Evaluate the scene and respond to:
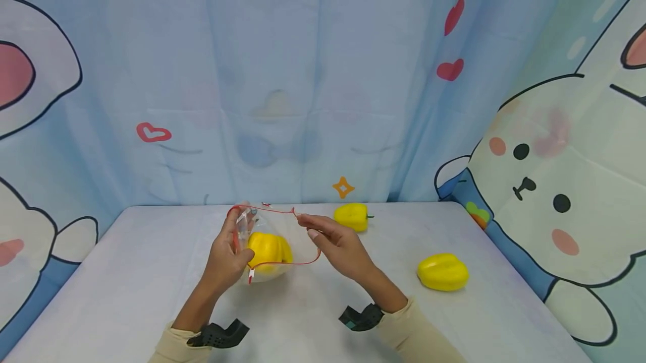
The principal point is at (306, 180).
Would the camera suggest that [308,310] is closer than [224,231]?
No

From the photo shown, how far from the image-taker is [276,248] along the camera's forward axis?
17.82 inches

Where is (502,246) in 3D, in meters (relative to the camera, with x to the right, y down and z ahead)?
(0.488, 0.181, 0.616)

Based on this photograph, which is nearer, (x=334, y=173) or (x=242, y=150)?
(x=242, y=150)

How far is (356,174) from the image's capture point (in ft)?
2.278

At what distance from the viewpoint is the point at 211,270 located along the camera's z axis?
14.41 inches

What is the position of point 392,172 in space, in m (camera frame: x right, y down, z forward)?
(0.242, -0.030, 0.692)

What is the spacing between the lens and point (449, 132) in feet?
2.050

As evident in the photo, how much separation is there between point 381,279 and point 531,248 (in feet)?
1.391

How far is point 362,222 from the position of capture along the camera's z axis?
632 millimetres

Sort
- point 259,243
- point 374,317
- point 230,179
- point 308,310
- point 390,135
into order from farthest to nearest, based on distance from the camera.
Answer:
point 230,179 > point 390,135 > point 308,310 > point 259,243 > point 374,317

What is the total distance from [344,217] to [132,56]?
571mm

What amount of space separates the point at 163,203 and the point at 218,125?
356 mm

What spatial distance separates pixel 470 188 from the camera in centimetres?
73.3

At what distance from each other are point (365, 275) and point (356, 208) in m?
0.297

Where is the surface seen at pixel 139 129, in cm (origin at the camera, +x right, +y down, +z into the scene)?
(-36.3, -12.7, 54.2)

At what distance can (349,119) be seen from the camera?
568 millimetres

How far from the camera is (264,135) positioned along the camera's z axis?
22.45 inches

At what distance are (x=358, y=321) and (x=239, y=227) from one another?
0.811 feet

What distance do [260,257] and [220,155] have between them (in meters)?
0.318

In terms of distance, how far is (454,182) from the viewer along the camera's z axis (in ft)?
2.457

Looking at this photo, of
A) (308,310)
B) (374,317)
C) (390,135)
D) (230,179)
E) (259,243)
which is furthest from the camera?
(230,179)

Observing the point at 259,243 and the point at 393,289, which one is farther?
the point at 259,243
